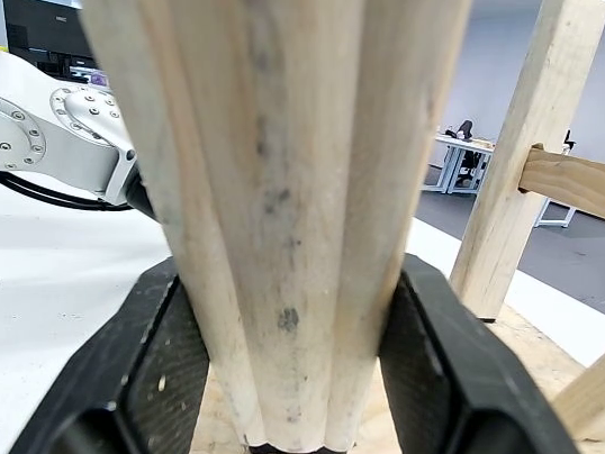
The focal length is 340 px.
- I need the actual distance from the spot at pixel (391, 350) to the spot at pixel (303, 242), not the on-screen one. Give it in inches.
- About 1 inch.
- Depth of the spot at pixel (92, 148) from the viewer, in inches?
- It's roughly 9 inches from the lens.
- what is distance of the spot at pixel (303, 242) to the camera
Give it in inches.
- Around 3 inches.
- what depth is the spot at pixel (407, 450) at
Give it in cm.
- It's roughly 6 centimeters from the lens.
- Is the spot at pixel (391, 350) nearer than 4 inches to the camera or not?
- Yep.
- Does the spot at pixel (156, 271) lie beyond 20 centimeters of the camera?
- Nope.
